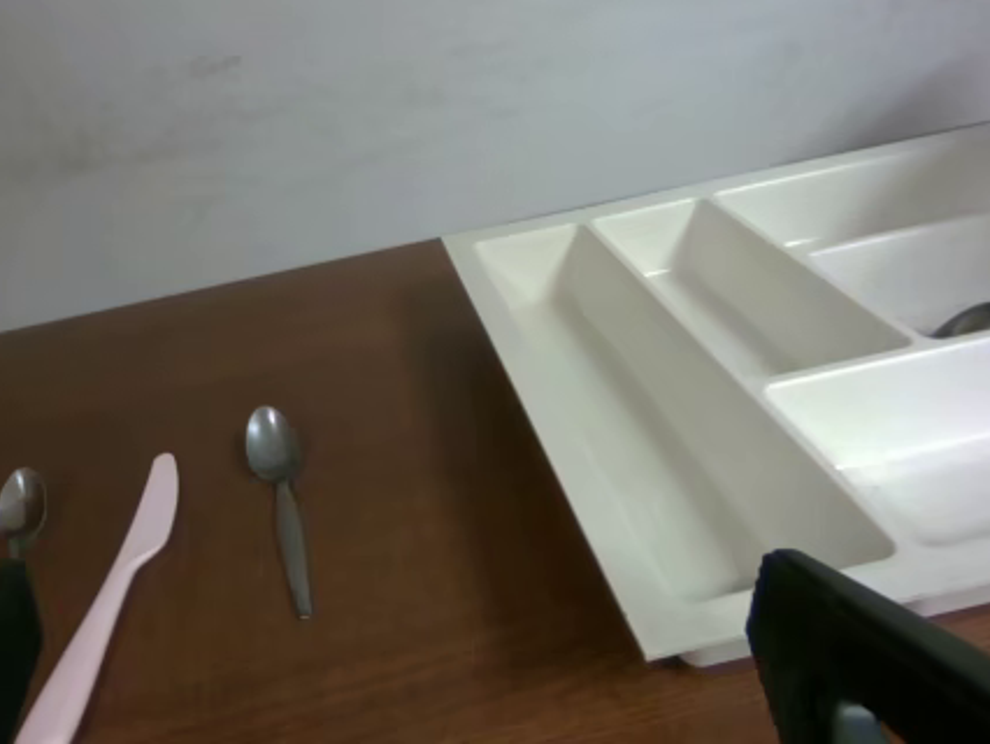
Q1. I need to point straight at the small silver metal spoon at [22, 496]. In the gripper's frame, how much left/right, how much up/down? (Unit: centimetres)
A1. 20.1 to the left, then 18.5 down

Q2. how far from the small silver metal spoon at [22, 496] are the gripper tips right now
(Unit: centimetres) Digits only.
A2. 36.9

